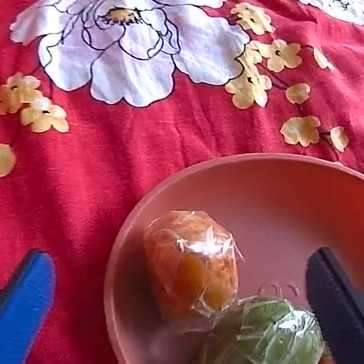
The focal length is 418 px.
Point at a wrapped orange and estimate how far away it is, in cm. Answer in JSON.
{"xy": [191, 272], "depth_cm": 14.3}
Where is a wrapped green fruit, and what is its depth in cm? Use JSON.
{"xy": [259, 363], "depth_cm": 13.0}
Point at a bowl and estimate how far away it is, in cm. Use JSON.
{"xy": [286, 181], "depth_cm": 19.3}
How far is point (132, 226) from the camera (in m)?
0.165
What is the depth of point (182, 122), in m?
0.220
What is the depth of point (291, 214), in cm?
19.3
